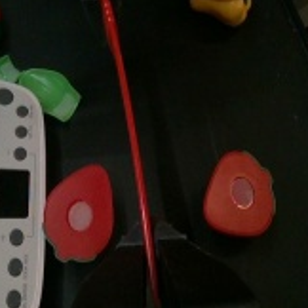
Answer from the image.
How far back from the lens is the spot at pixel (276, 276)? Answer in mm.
175 millimetres
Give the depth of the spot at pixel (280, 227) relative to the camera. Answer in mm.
187 millimetres
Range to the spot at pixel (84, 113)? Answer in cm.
21.8 centimetres
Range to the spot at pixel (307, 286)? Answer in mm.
174 millimetres
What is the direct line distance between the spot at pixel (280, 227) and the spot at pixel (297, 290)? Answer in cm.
2.9 centimetres
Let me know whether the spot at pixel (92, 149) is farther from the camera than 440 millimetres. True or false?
False
